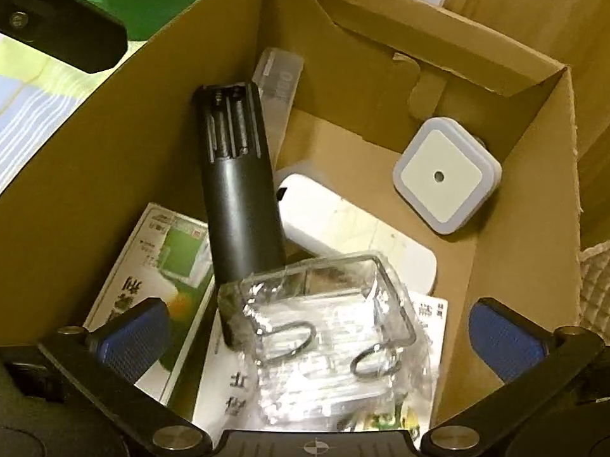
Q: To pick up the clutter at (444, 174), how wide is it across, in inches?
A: around 2.6 inches
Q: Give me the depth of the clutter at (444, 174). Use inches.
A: around 12.5 inches
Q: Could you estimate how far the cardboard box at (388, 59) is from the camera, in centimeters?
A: around 31.7 centimeters
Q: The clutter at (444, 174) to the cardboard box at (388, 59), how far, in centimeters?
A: around 8.7 centimeters
